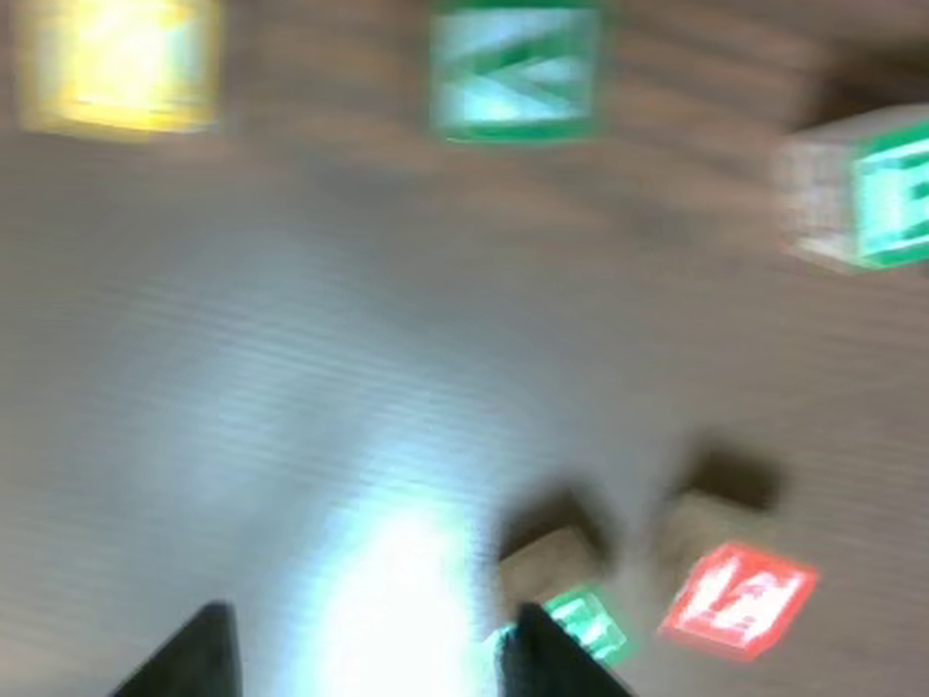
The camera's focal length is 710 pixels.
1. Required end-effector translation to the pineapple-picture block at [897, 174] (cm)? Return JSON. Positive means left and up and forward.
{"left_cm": -12, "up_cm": 5, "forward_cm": 9}
